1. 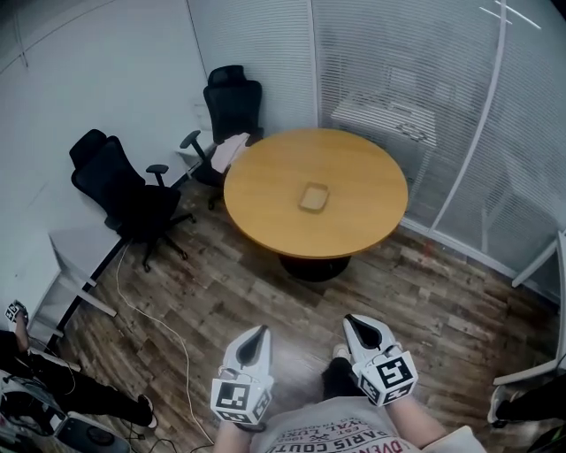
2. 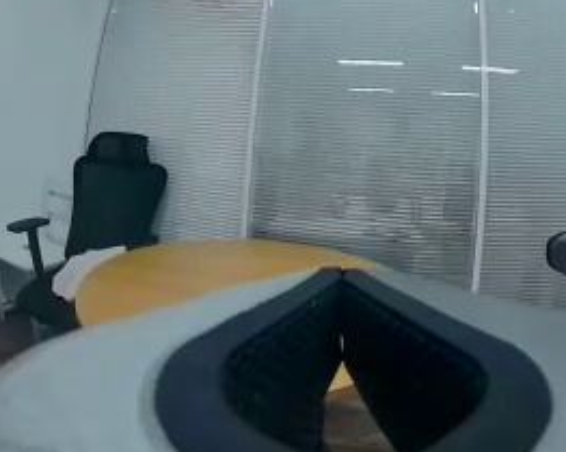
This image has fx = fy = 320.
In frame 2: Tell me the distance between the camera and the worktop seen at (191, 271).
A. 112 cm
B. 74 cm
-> A. 112 cm
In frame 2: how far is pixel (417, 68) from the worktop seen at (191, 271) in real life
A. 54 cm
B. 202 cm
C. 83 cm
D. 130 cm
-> D. 130 cm
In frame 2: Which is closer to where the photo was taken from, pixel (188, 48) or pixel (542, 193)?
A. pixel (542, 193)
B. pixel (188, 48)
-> A. pixel (542, 193)
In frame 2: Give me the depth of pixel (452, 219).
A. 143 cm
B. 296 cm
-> A. 143 cm
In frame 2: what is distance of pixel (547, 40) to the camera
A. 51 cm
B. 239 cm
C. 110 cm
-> C. 110 cm
